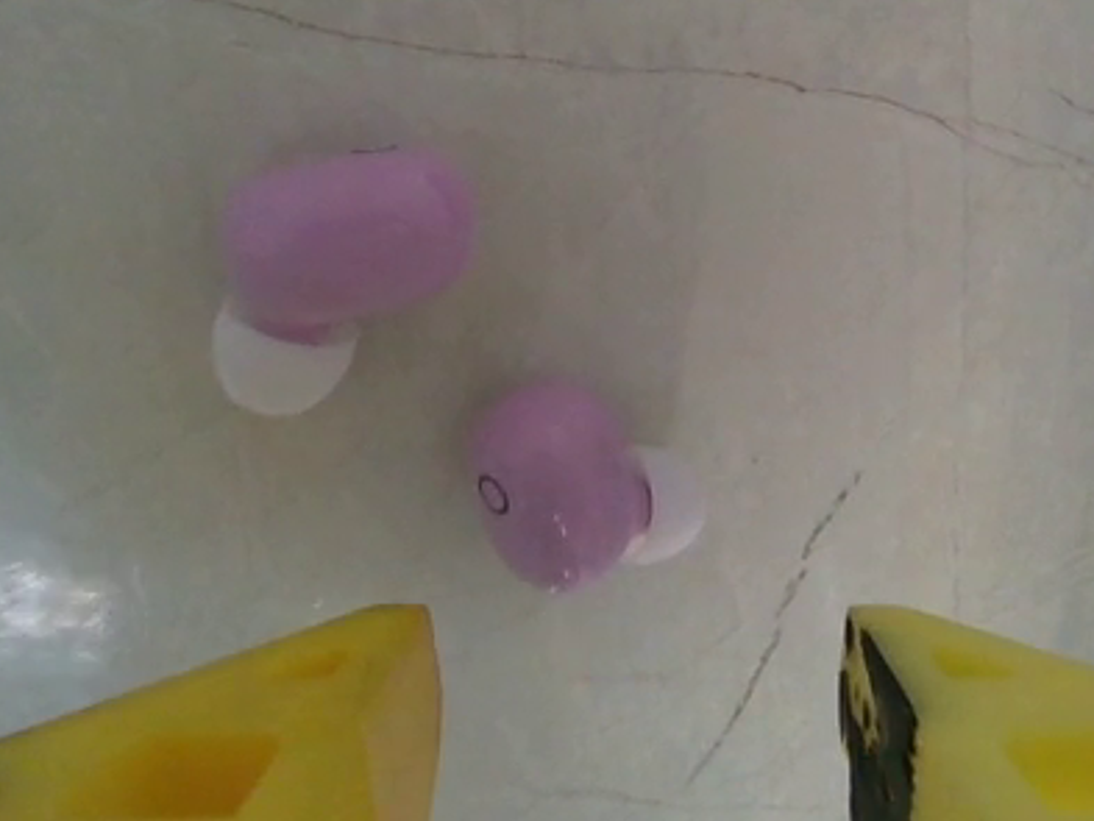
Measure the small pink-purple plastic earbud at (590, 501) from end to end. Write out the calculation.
True size ~ 1.9 cm
Opposite edges: (550, 382), (612, 567)
Apparent size = sqrt((612 - 550)**2 + (567 - 382)**2) = 195 px
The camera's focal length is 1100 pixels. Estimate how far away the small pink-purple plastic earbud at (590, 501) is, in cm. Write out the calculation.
Depth = focal length * true size / apparent size = 1100 * 1.9 / 195 = 10.7 cm
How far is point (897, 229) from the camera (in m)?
0.125
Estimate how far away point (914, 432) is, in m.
0.135
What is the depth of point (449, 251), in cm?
9.4
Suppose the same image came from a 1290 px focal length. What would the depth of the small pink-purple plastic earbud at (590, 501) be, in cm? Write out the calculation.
Depth = focal length * true size / apparent size = 1290 * 1.9 / 195 = 12.6 cm
